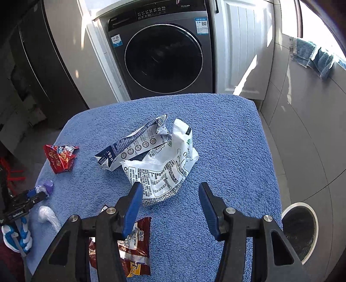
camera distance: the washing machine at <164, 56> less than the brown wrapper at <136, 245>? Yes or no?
No.
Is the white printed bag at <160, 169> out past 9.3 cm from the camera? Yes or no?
Yes.
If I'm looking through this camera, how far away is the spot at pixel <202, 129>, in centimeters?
Depth: 23.7 cm.
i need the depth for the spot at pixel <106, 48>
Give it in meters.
Its depth is about 0.616 m.
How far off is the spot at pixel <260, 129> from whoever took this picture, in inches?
It's 8.5 in away.
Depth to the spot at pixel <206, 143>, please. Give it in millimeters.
Looks like 219 mm.
